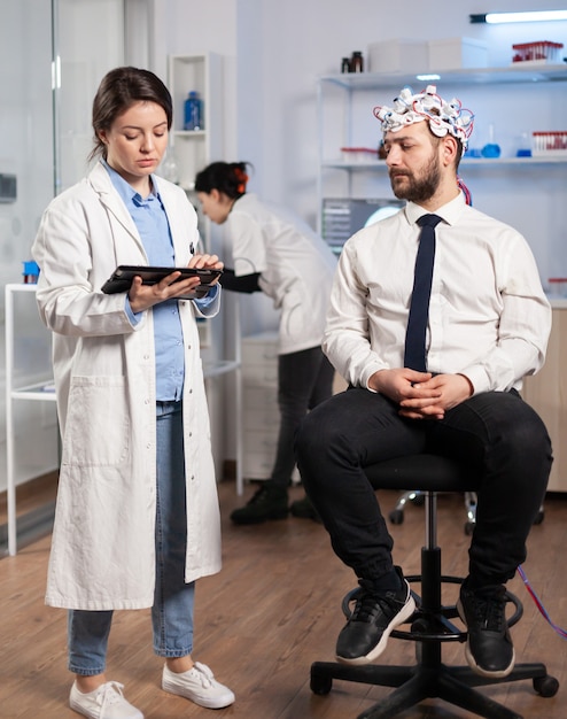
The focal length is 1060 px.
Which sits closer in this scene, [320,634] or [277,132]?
[320,634]

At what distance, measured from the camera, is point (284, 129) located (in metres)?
4.95

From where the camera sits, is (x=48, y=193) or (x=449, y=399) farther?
(x=48, y=193)

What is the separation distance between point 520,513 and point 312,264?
6.71ft

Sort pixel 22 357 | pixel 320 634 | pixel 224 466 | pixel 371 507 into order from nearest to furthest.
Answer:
pixel 371 507 → pixel 320 634 → pixel 22 357 → pixel 224 466

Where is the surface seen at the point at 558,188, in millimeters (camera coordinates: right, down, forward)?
(1198, -743, 4617)

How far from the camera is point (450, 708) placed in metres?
2.33

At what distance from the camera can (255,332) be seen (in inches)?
193

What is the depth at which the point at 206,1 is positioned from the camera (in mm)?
4559

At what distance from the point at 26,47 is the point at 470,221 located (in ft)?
6.74

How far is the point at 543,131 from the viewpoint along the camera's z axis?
4.57 m

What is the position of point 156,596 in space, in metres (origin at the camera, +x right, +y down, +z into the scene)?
(-0.28, 0.53, 2.35)

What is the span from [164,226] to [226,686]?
107 cm

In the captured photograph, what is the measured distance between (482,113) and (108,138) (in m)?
2.86

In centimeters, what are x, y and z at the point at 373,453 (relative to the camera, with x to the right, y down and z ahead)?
(18, 18, 208)

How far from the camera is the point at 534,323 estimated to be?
221 cm

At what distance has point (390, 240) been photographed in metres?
2.30

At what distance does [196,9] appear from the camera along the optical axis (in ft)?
15.0

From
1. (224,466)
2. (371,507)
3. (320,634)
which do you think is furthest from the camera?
(224,466)

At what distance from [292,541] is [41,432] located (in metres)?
1.02

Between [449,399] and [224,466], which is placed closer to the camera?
[449,399]

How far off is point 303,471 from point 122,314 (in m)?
0.47

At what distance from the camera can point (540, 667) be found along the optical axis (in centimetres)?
237
